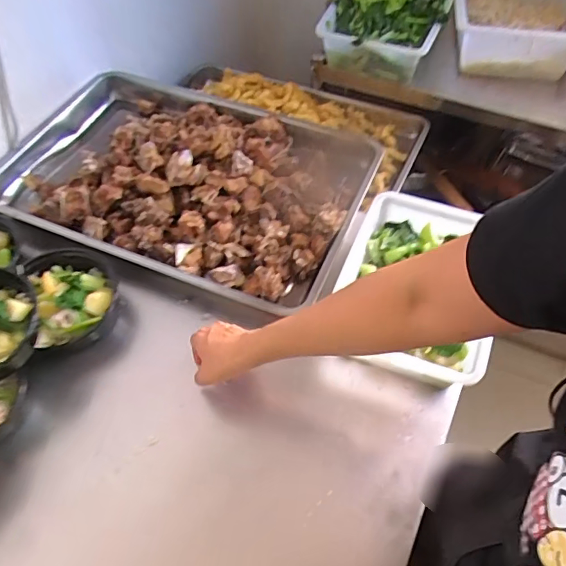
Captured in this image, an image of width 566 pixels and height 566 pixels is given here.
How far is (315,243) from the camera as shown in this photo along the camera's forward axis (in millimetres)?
736

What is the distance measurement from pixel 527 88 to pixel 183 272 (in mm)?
868

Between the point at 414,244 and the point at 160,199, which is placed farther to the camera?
the point at 160,199

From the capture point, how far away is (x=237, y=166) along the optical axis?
2.663 ft

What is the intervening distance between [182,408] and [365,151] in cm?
54.6

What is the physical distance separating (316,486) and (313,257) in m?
0.328

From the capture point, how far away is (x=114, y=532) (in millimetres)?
536

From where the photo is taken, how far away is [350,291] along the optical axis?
1.457 ft

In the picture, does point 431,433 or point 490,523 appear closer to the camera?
point 490,523

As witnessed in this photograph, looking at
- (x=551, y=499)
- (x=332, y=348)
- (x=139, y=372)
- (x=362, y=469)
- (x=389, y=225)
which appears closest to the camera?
(x=551, y=499)

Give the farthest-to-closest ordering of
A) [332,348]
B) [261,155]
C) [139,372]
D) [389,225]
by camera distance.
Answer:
[261,155], [389,225], [139,372], [332,348]

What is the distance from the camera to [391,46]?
1.000 m

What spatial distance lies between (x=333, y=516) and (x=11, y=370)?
0.439m

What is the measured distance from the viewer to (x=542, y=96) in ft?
3.404

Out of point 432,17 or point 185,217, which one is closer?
point 185,217

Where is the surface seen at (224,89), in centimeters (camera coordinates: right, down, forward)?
(-12.4, -41.4, 105.0)

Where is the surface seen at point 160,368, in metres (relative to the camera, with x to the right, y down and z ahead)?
(-0.170, 0.121, 0.662)

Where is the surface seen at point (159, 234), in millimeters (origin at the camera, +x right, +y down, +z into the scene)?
(-194, -76, 758)

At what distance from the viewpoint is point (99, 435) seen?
61.7 cm

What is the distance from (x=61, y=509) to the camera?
56.9 centimetres

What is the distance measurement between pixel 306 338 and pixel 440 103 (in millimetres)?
799

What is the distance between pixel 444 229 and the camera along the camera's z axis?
0.720 metres

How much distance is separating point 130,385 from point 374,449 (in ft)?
1.123
